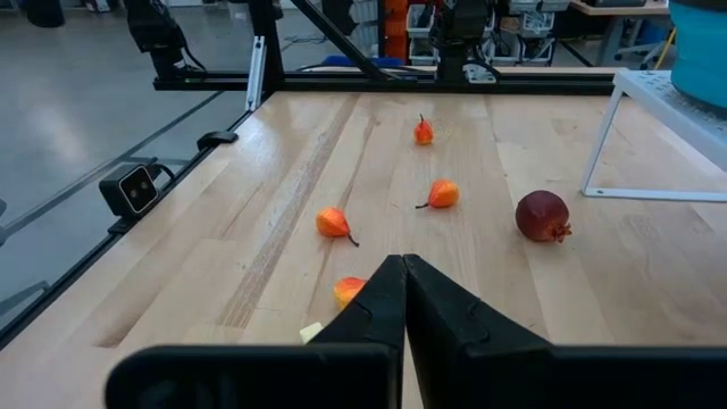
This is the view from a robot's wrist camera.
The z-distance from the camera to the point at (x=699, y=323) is 28.3 centimetres.
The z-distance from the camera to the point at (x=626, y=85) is 33.5 centimetres.
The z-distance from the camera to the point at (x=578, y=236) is 36.7 centimetres.
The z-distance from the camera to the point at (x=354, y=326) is 6.4 centimetres.
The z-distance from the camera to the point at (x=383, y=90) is 73.2 centimetres.
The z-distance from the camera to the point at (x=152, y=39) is 74.0 centimetres.
